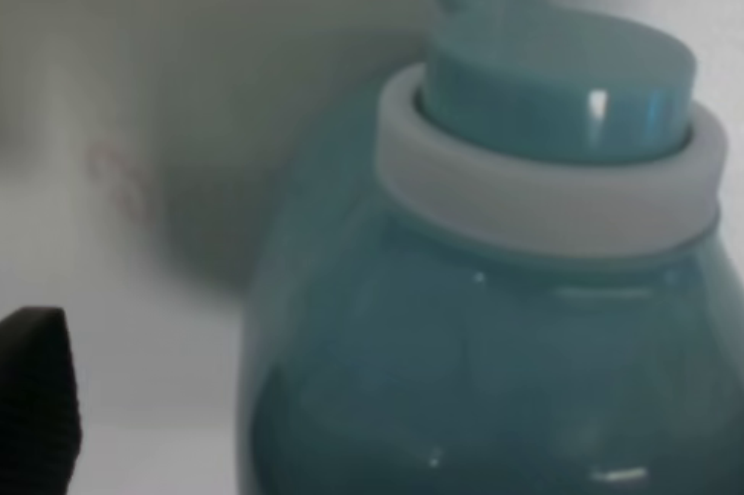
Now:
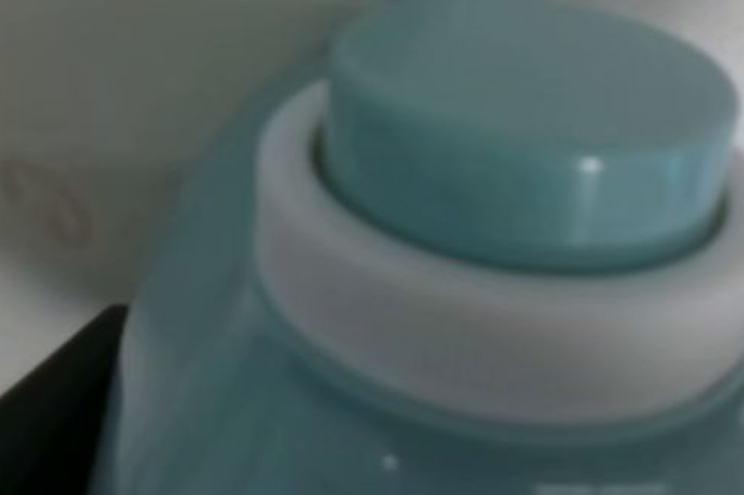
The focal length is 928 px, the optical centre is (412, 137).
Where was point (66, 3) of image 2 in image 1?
[151, 20]
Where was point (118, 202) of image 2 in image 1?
[178, 183]
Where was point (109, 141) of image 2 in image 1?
[175, 132]
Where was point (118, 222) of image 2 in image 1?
[176, 200]
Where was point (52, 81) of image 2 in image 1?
[135, 82]
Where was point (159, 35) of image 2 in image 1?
[222, 48]
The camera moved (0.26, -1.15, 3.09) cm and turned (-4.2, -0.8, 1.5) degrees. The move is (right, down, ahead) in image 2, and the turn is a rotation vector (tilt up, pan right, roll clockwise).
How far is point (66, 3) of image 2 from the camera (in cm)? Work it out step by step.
Same point in image 1: (151, 20)
Lens distortion: small
Without the rotation = (151, 20) rotated by (4.2, 0.8, -1.5) degrees = (158, -42)
Disparity in x = 158 − 66 = 92 px
Pixels from centre = 158 − 412 = -254 px
Depth = (focal length × move right − pixels from centre × move ahead) / disparity = (928 × 0.26 − (-254) × 3.09) / 92 = (241.28 − (-784.86)) / 92 = 1026.14 / 92 = 11.2 cm
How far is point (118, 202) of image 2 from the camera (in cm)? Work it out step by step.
Same point in image 1: (178, 183)
Lens distortion: small
Without the rotation = (178, 183) rotated by (4.2, 0.8, -1.5) degrees = (192, 121)
Disparity in y = 121 − 202 = -81 px
Pixels from centre = 121 − 137 = -16 px
Depth = (focal length × move down − pixels from centre × move ahead) / disparity = (928 × (-1.15) − (-16) × 3.09) / (-81) = (-1067.2 − (-49.44)) / (-81) = -1017.76 / (-81) = 12.6 cm
